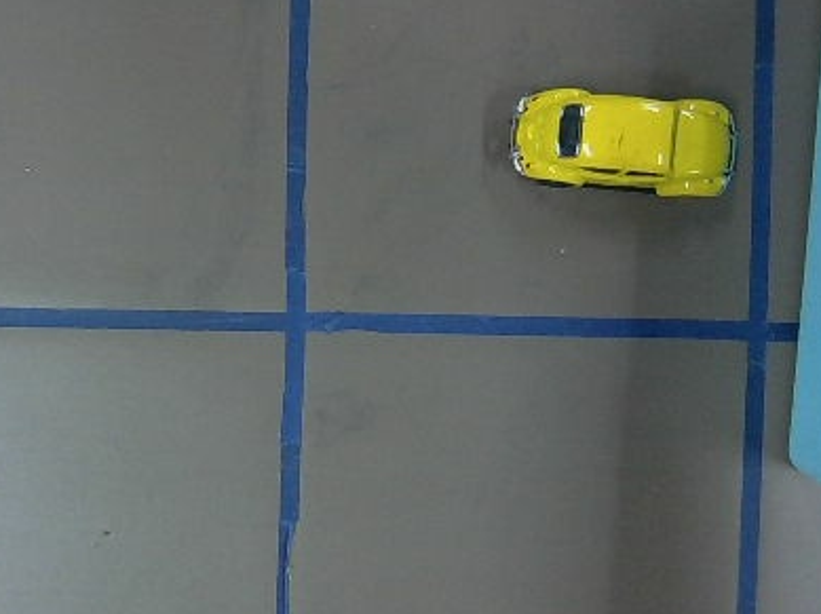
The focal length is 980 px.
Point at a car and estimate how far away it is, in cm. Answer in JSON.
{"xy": [575, 138], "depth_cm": 46.9}
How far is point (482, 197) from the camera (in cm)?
50.4
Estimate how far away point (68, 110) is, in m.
0.499
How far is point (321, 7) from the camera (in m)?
0.499
